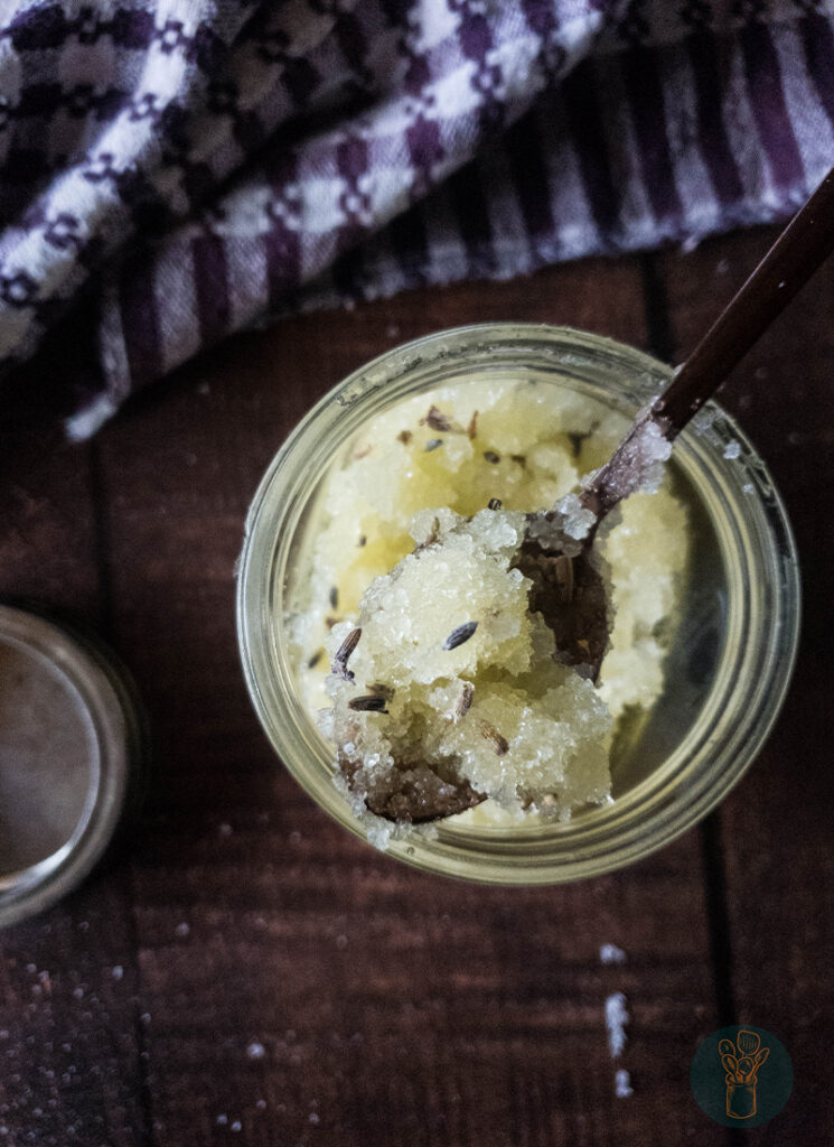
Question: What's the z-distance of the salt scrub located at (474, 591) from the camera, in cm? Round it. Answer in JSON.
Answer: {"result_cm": 19}

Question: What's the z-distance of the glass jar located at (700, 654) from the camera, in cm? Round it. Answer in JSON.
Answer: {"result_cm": 23}

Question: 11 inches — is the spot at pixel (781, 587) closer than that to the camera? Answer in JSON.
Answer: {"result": true}

